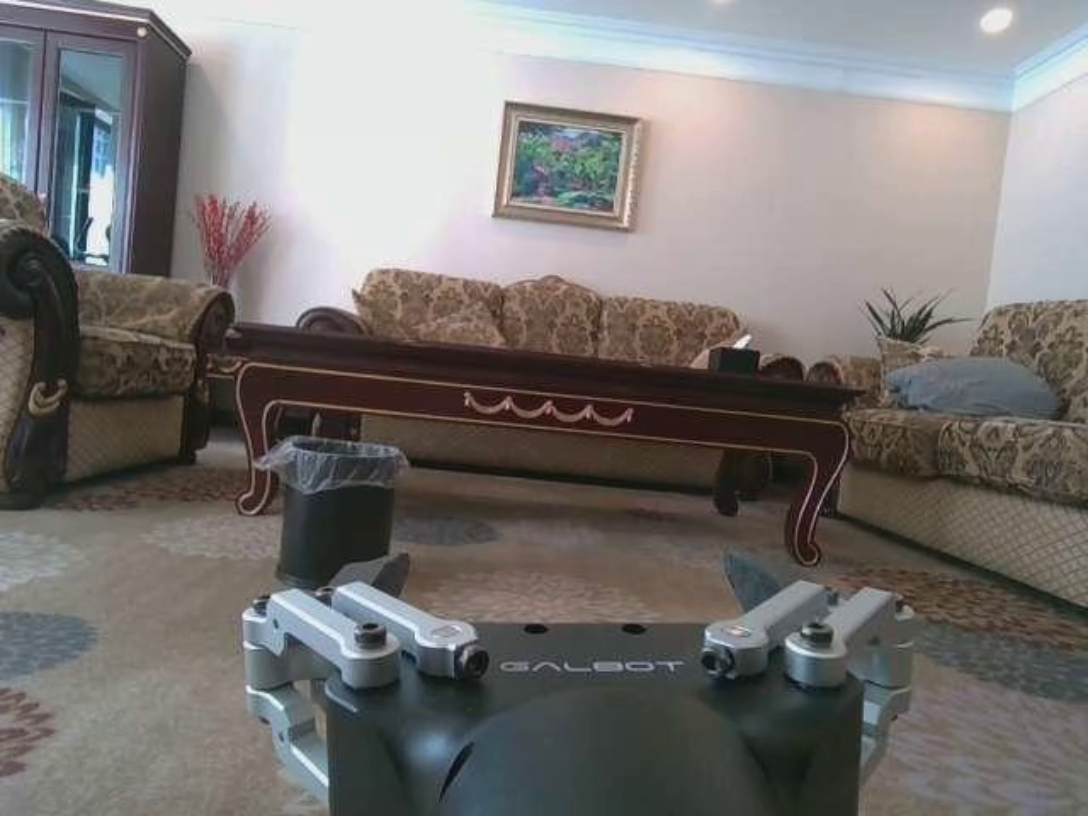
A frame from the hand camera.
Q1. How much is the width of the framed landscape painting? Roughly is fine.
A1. 0.8 m

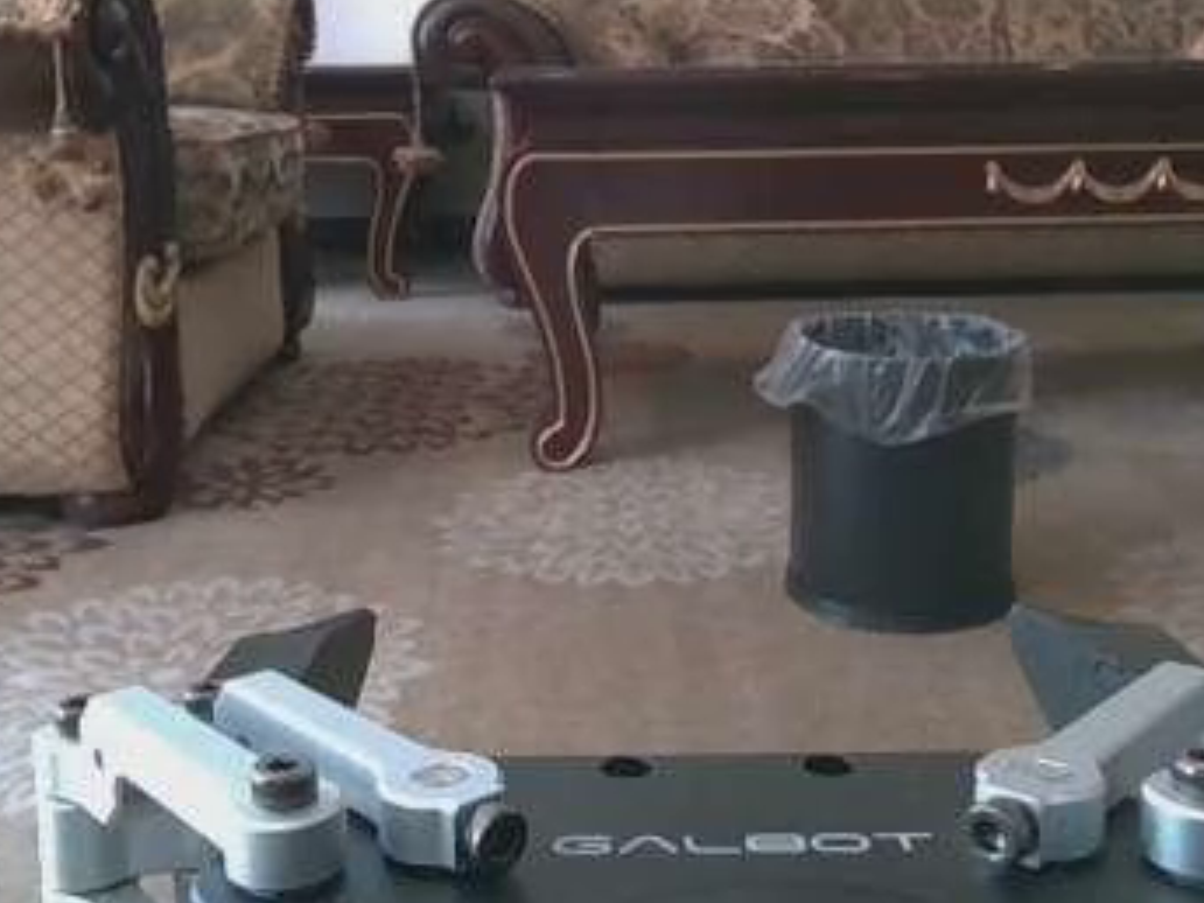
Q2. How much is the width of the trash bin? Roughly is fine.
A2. 0.2 m

